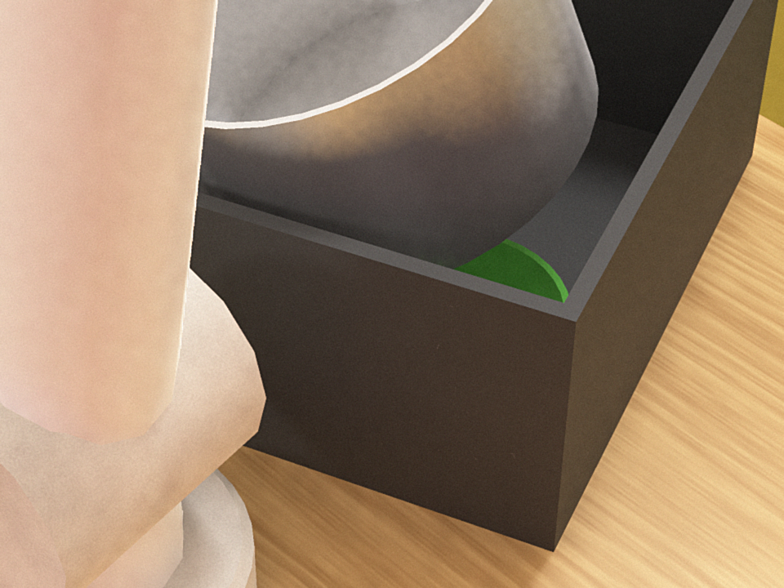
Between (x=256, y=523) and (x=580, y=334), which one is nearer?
(x=580, y=334)

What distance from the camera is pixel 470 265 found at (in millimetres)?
833

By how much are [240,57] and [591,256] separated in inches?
8.60

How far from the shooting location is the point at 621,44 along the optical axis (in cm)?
90.2

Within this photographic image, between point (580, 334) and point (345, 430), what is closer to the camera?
point (580, 334)

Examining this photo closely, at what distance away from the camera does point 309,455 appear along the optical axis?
771 millimetres

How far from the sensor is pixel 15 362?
23.10 inches

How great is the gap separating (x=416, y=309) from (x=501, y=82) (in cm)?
8.8

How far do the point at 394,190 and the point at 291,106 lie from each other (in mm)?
139

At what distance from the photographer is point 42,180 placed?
20.68 inches

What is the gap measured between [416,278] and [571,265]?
18.9 cm

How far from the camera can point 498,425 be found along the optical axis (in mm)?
714

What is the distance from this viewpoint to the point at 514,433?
0.713 metres

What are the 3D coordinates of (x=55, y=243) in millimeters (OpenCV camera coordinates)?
(-92, -14, 542)

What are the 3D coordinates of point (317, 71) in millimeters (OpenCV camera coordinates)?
(-32, -95, 848)

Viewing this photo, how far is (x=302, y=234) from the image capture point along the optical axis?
2.282 ft

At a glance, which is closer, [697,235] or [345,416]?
[345,416]

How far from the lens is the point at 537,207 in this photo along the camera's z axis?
750 millimetres

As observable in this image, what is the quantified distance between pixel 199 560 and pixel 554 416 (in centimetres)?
13.4

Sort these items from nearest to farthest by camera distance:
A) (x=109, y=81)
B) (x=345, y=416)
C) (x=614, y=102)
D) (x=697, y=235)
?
(x=109, y=81), (x=345, y=416), (x=697, y=235), (x=614, y=102)

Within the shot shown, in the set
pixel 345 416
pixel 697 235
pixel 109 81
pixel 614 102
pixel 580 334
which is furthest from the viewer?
pixel 614 102

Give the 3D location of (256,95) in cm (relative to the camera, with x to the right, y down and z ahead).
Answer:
(-5.8, -8.5, 85.1)

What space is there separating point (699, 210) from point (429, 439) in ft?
0.566
